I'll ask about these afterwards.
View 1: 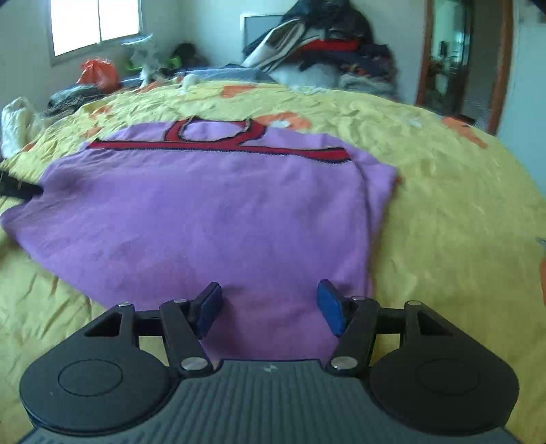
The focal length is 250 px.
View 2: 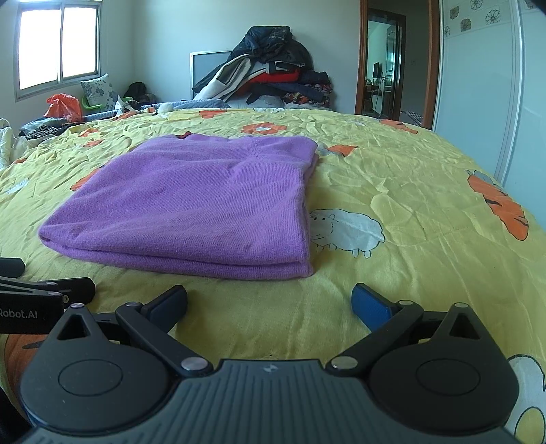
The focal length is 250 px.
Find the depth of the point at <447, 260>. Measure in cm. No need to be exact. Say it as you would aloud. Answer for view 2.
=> Sixteen centimetres.
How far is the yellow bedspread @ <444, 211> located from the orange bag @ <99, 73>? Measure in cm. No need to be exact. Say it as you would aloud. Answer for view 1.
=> One hundred eighty-five centimetres.
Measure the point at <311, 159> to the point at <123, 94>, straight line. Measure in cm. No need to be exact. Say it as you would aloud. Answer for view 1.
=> Eighty-two centimetres.
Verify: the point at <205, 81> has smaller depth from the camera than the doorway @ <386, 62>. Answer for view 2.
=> Yes.
